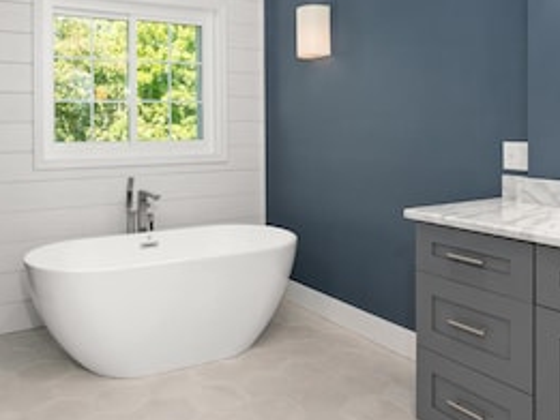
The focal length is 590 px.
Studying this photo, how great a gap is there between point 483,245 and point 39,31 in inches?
107

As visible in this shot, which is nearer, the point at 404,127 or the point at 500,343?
the point at 500,343

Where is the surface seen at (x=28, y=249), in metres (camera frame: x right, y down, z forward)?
(-1.50, 0.22, 3.50)

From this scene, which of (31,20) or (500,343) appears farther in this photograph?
(31,20)

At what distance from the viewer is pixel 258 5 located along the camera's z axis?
4.11m

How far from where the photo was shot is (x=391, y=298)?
328 cm

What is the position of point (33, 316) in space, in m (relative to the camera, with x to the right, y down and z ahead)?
(-1.47, 0.61, 3.57)

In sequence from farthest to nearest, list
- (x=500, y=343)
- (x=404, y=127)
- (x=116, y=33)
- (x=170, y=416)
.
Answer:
(x=116, y=33) > (x=404, y=127) > (x=170, y=416) > (x=500, y=343)

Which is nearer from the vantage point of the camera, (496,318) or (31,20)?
(496,318)

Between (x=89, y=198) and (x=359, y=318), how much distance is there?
5.76ft

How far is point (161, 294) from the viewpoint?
9.07 ft

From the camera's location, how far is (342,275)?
142 inches

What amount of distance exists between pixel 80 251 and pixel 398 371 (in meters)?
1.74

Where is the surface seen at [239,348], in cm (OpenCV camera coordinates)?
(-22, 68, 317)

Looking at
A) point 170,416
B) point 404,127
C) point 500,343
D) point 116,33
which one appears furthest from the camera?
point 116,33

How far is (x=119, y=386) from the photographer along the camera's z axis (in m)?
2.84

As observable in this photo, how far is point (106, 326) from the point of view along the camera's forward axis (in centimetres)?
273

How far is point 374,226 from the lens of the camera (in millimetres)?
3356

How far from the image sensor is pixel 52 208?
353 cm

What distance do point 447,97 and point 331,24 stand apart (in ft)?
3.21

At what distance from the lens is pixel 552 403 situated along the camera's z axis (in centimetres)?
191

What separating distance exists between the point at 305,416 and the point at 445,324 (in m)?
0.74

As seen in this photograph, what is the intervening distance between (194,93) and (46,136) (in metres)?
1.08
